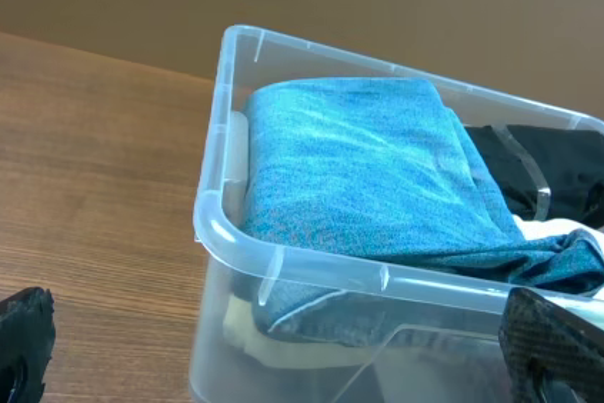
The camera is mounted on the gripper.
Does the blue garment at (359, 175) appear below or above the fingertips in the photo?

above

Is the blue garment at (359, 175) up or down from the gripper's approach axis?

down

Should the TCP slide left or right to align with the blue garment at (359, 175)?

right

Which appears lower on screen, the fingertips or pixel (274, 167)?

the fingertips

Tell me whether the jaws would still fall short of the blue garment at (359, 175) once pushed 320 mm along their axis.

no

